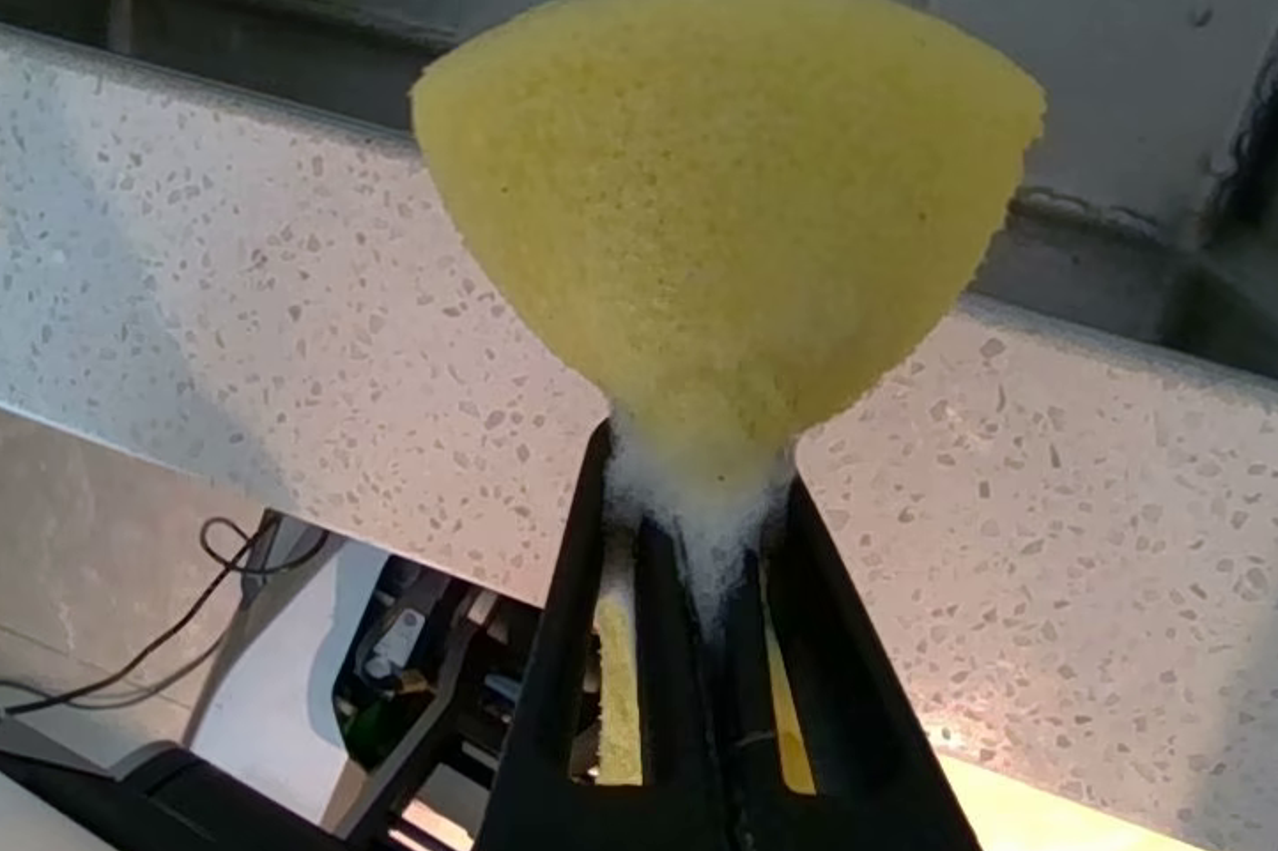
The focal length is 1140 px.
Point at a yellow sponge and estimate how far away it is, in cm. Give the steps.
Pixel: (724, 145)
Edge pixels: (538, 333), (890, 2)
Size in the image = sqrt((890 - 538)**2 + (333 - 2)**2) = 483 px
Real size ~ 4.3 cm
Distance from the camera = focal length * real size / size in the image = 1140 * 4.3 / 483 = 10.1 cm
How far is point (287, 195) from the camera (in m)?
0.280
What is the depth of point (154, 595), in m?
1.483
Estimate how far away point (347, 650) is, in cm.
110.4
